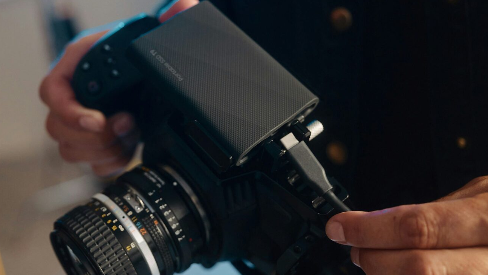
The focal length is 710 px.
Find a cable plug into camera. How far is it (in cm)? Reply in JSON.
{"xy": [312, 165], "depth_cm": 35.8}
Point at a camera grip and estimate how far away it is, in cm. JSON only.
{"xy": [111, 68], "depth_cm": 44.7}
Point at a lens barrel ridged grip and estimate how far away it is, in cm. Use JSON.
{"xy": [106, 256], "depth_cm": 38.4}
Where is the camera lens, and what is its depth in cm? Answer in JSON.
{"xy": [131, 237], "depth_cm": 39.2}
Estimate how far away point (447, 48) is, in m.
0.41
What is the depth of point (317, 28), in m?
0.47
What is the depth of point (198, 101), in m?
0.37
